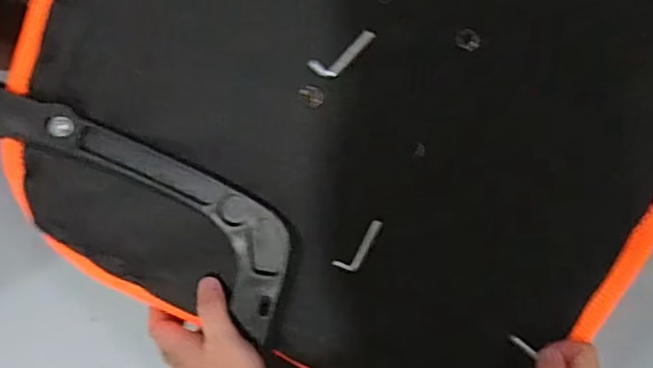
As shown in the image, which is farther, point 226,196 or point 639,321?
point 639,321

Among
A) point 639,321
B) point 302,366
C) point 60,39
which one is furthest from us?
point 639,321

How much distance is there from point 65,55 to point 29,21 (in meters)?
0.036

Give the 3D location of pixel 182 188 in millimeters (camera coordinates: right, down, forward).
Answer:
(-103, 3, 409)

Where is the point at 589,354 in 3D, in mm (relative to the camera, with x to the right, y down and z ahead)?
(188, 121, 409)

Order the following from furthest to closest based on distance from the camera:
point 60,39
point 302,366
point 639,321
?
point 639,321 → point 302,366 → point 60,39

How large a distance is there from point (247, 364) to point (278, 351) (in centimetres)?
5.2

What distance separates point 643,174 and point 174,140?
339 mm

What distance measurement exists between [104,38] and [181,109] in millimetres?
70

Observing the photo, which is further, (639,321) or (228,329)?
(639,321)

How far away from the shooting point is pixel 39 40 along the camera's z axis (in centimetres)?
39.2

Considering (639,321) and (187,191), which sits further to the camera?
(639,321)

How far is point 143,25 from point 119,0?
0.073ft

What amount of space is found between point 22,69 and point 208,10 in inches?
5.33

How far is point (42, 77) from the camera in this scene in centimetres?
39.2

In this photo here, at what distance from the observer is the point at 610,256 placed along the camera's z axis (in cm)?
41.9

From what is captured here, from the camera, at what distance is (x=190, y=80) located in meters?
0.411

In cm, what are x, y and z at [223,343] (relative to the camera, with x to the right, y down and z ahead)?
(-7.0, 10.8, 38.7)

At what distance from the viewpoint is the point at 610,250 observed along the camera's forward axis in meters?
0.418

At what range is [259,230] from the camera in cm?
40.8

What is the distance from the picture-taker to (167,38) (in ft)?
1.320

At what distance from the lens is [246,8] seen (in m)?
0.407

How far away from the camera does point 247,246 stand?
407 millimetres
